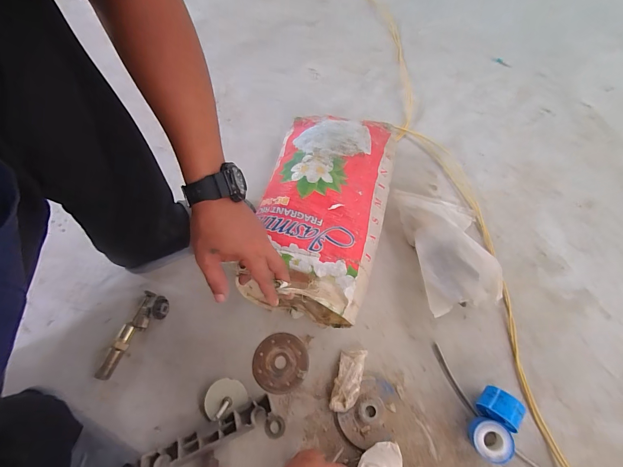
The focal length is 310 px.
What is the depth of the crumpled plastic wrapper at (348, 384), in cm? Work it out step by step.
Edge pixels: (353, 349), (341, 412)
Real size ≈ 10.0 cm
Size in pixels = √((353 - 341)² + (412 - 349)²) = 64 px
Distance from the camera = focal length × real size / size in pixels = 310 × 10.0 / 64 = 48.4 cm
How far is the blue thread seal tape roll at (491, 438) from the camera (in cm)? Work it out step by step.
Edge pixels: (471, 420), (510, 459)
Real size ≈ 7.9 cm
Size in pixels = √((510 - 471)² + (459 - 420)²) = 55 px
Distance from the camera = focal length × real size / size in pixels = 310 × 7.9 / 55 = 44.5 cm
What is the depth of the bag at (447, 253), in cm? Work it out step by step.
Edge pixels: (397, 190), (439, 317)
Real size ≈ 23.5 cm
Size in pixels = √((439 - 397)² + (317 - 190)²) = 134 px
Distance from the camera = focal length × real size / size in pixels = 310 × 23.5 / 134 = 54.4 cm
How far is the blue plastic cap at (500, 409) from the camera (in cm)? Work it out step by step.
Edge pixels: (478, 396), (522, 421)
Real size ≈ 7.4 cm
Size in pixels = √((522 - 478)² + (421 - 396)²) = 51 px
Distance from the camera = focal length × real size / size in pixels = 310 × 7.4 / 51 = 45.0 cm
